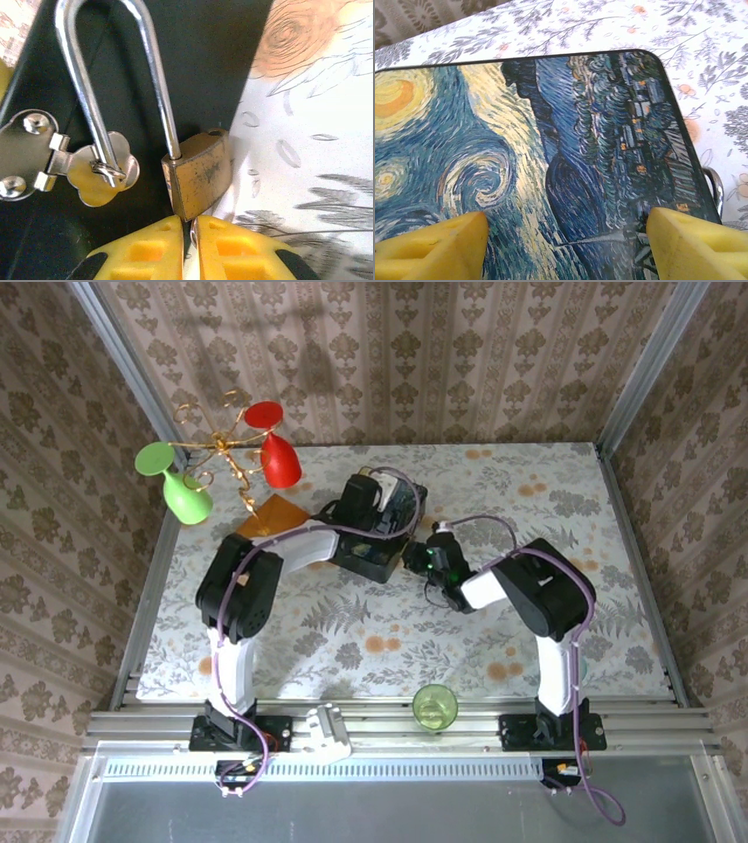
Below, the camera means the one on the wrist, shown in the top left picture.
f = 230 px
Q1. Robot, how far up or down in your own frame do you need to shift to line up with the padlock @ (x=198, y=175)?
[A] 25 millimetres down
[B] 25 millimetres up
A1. [B] 25 millimetres up

